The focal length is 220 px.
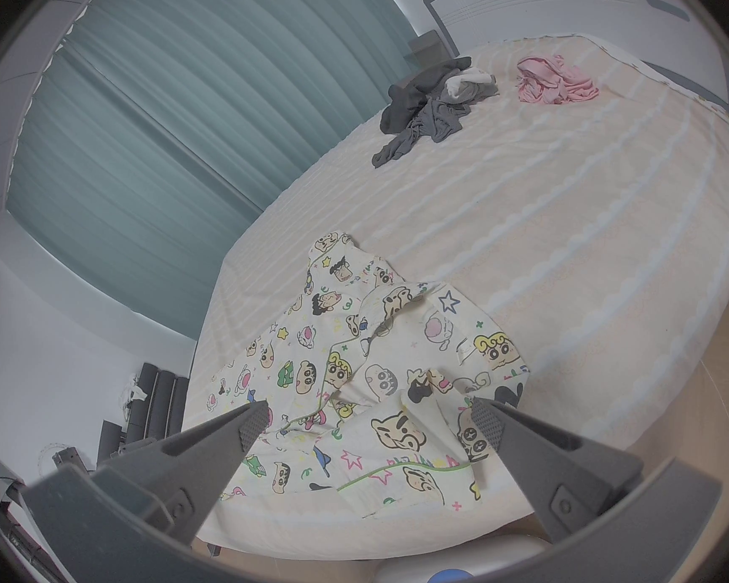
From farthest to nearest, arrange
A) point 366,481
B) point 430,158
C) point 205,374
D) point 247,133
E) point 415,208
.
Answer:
point 247,133
point 205,374
point 430,158
point 415,208
point 366,481

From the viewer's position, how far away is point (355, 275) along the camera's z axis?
366 mm

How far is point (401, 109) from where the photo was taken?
1.737 feet

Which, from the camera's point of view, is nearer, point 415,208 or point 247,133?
point 415,208

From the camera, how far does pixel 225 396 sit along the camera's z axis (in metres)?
0.413

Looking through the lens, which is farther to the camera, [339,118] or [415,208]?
[339,118]

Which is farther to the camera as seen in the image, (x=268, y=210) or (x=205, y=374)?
(x=268, y=210)

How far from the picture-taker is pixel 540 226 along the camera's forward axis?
8.51 inches

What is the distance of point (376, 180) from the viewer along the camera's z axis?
52.4 centimetres

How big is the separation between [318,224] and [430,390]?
1.754 ft

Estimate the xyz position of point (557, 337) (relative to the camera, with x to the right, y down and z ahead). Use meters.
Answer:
(0.179, 0.042, 0.159)

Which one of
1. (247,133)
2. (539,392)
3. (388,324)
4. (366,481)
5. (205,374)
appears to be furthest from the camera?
(247,133)

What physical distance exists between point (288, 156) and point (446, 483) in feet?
5.527

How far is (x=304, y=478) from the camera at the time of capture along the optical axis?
0.728ft

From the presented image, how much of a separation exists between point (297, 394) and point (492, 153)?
52.6cm

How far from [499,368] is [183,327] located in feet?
9.090

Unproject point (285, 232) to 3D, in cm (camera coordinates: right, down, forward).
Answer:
(-28.6, -21.3, 74.8)

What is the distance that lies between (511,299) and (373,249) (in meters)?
0.240

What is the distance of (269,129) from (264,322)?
1343mm

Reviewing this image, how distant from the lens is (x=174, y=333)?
6.038ft

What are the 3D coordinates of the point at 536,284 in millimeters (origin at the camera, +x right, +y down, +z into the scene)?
(181, -8, 194)

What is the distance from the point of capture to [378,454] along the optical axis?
178 mm

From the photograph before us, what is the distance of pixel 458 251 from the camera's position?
27.5cm
